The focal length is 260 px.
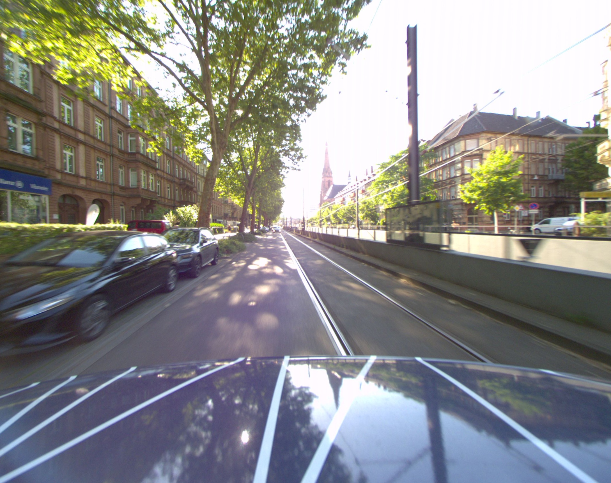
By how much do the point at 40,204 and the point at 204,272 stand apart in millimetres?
16227

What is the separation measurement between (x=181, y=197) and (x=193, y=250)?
124 feet

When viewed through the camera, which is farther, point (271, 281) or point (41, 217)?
point (41, 217)

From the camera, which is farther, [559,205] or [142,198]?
[559,205]

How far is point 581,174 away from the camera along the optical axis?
3730cm

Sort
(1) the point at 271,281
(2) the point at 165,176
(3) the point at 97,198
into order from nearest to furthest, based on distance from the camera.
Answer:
(1) the point at 271,281 < (3) the point at 97,198 < (2) the point at 165,176

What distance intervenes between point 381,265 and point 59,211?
76.5ft

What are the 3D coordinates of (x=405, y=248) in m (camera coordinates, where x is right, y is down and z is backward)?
(2.88, 0.18, -7.72)

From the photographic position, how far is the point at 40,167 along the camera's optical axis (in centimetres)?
1428

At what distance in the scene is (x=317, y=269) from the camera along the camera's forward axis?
9729 millimetres

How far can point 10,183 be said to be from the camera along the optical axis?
12.4m

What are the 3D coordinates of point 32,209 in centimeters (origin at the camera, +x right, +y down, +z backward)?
(-1907, -221, -1638)

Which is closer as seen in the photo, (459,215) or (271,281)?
(271,281)

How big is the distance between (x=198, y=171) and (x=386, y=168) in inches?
1485

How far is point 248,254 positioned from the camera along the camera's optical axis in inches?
593

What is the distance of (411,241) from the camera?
287 inches

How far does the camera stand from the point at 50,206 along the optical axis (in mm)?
16340

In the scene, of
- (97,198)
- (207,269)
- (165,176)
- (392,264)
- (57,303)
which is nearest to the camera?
(57,303)

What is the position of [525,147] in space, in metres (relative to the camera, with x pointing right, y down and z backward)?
(36.33, -15.64, -44.46)

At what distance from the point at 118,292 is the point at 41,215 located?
1942cm

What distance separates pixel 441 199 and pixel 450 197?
2.43 metres

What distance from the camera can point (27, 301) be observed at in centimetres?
285

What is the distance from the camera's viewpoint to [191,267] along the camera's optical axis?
7.23 m
